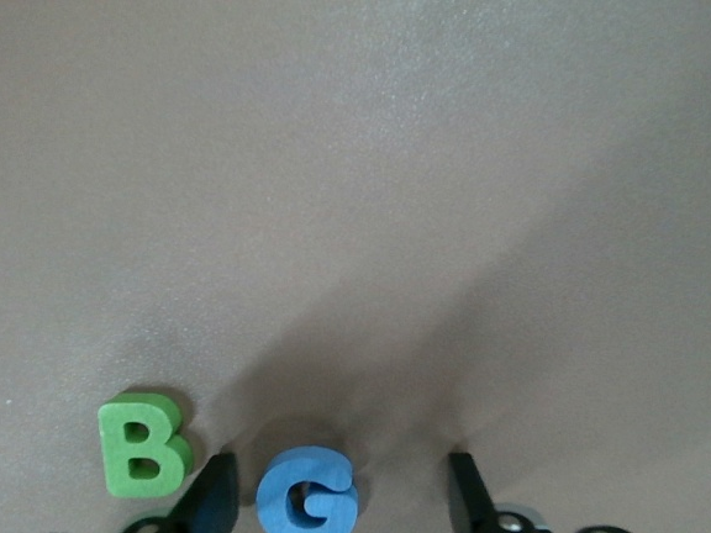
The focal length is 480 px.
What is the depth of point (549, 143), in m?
0.134
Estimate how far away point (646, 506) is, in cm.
15.2
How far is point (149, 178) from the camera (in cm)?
13.8
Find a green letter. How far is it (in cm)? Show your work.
Location: (146, 459)
Edge pixels: (140, 394), (152, 496)
Span in pixels = sqrt((152 - 140)^2 + (496 - 394)^2) = 103 px
True span ≈ 3.2 cm
Depth = focal length * true span / span in pixels = 480 * 3.2 / 103 = 14.9 cm
